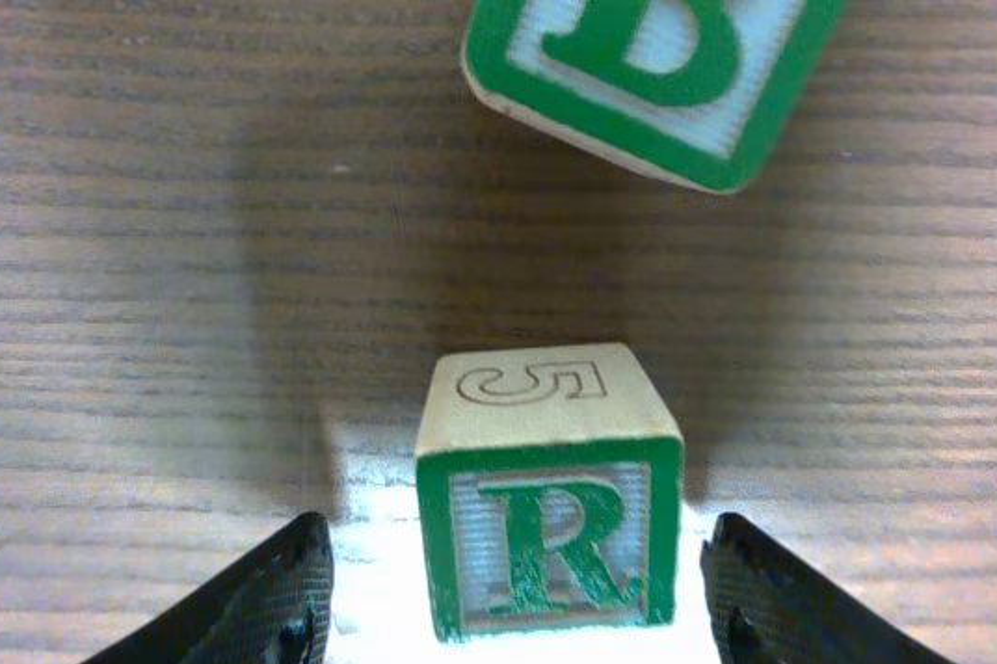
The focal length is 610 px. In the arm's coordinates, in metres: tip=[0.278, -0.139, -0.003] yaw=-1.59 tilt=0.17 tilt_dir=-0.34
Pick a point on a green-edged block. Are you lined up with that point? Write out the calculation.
Green-edged block: pixel (549, 449)
Going straight down, the gripper lands at: (507, 549)
Gap right in the image ~ 0.003 m
Gap up in the image ~ 0.029 m
Image right, in the arm's axes = (cos(yaw), sin(yaw)) = (cos(-1.59), sin(-1.59)) = (-0.019, -1.000)
Image up, in the arm's axes = (-sin(yaw), cos(yaw)) = (1.000, -0.019)
Move = gap right * image right + gap up * image up = 0.003 * (-0.019, -1.000) + 0.029 * (1.000, -0.019) = (0.029, -0.004) m
New position = tip + move = (0.278, -0.139) + (0.029, -0.004) = (0.307, -0.143) m
Distance to move = sqrt(0.029**2 + (-0.004)**2) = 0.029 m
Lined up (within 0.02 m)? 0.029 >= 0.02, so no
